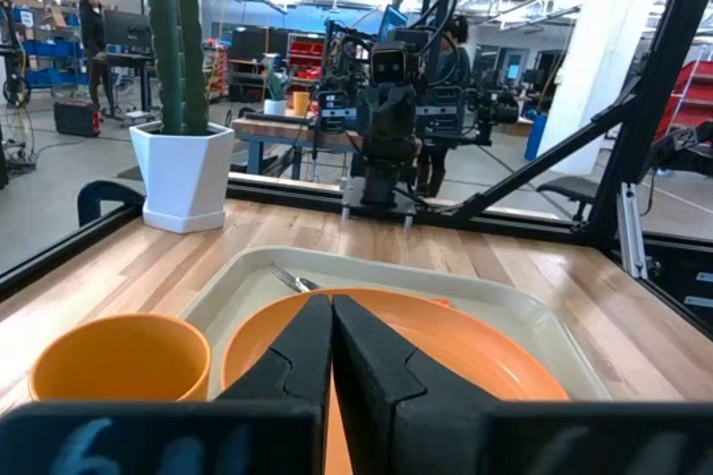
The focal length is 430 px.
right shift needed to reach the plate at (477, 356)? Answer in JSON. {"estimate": true}
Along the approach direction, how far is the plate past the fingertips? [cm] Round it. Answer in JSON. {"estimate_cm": 21}
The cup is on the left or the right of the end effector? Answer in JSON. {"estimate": "left"}
